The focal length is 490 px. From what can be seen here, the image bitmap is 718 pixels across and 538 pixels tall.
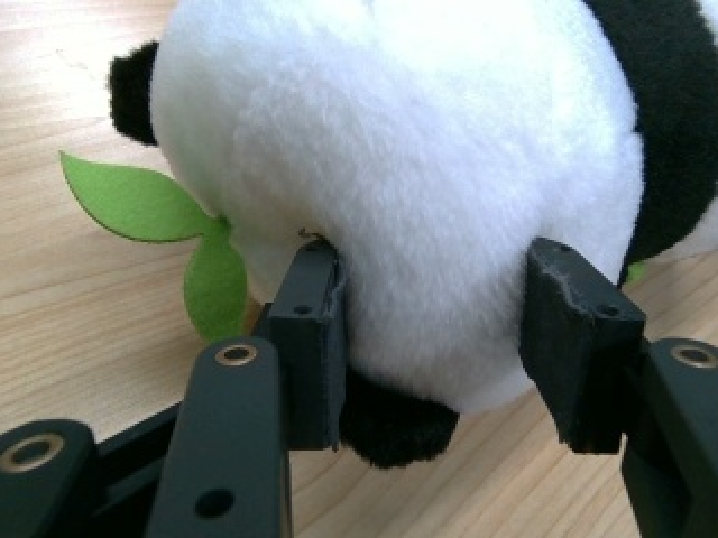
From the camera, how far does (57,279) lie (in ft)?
0.521

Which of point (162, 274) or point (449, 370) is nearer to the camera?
point (449, 370)

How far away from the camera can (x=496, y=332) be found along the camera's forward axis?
0.092m

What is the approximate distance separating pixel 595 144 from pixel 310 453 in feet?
0.366

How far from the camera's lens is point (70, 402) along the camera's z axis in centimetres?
13.8

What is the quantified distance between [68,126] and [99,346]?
100 mm

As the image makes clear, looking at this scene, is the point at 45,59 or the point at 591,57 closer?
the point at 591,57

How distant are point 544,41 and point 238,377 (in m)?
0.080

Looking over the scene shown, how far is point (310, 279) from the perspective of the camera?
0.272 feet

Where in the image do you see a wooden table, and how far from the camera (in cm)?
[7,303], 15.1 cm

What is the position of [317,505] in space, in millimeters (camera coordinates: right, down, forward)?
(-11, 66, 136)

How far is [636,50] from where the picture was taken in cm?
10.5

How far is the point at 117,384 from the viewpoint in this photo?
0.144 metres

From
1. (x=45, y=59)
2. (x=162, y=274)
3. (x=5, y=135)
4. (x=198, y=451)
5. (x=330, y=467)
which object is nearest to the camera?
(x=198, y=451)

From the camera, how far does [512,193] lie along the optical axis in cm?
8.6

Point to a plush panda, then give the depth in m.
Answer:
(436,169), 0.083 m

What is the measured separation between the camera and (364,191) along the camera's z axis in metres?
0.085

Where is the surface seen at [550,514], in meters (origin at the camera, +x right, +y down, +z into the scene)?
(0.060, 0.077, 0.148)

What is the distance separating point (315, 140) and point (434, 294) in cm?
3.5
